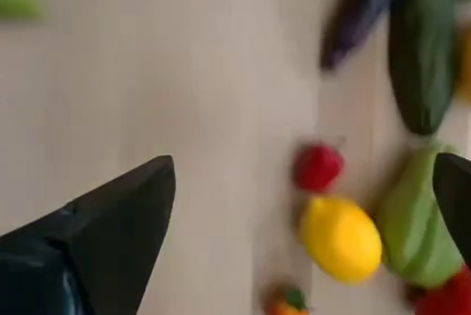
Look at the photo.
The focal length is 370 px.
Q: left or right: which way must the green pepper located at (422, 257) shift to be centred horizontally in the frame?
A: left
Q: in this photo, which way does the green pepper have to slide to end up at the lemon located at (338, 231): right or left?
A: left
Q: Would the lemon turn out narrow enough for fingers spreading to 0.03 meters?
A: no
